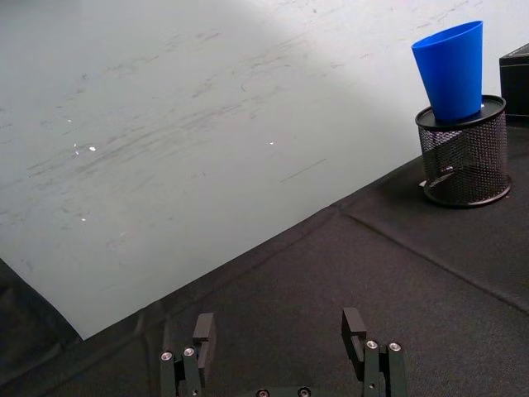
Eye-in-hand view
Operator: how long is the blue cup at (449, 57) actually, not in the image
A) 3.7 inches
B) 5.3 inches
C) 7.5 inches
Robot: A
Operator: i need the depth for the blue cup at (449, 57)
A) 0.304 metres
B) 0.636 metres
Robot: A
